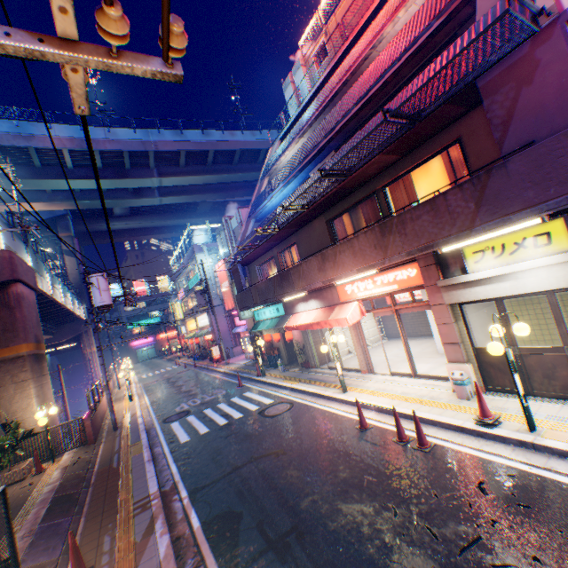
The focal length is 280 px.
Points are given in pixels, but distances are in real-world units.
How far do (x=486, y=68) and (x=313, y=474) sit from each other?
9408 millimetres

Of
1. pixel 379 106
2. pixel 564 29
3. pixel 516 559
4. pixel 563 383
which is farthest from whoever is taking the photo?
pixel 379 106

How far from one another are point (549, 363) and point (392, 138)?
6598 mm

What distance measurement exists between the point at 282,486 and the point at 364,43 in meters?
17.3

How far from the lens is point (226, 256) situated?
87.8ft

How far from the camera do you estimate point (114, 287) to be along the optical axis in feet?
235

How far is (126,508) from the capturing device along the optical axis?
688cm

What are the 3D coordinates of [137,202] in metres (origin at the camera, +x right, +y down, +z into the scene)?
(-20.53, -11.35, 39.69)

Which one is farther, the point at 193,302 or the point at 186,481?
the point at 193,302

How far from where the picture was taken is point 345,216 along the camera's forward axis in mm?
12273

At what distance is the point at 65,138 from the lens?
28438 millimetres

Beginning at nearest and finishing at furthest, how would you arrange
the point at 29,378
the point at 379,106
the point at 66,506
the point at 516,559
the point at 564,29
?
the point at 516,559, the point at 564,29, the point at 66,506, the point at 379,106, the point at 29,378

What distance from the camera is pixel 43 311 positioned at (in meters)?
27.3

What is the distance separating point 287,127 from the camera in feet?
69.8

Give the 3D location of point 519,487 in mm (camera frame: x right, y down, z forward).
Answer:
(3960, 3423, 4773)

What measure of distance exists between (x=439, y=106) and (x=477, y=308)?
6.07 meters

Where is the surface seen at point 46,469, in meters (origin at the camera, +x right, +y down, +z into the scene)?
(-8.67, 6.79, 10.37)

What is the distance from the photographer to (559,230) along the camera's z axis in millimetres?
5855

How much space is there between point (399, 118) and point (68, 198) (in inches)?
1637

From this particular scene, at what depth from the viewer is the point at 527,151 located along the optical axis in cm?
535

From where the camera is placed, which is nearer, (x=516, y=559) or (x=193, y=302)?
(x=516, y=559)

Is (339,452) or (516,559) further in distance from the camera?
(339,452)

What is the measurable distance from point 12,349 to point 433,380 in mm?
16867
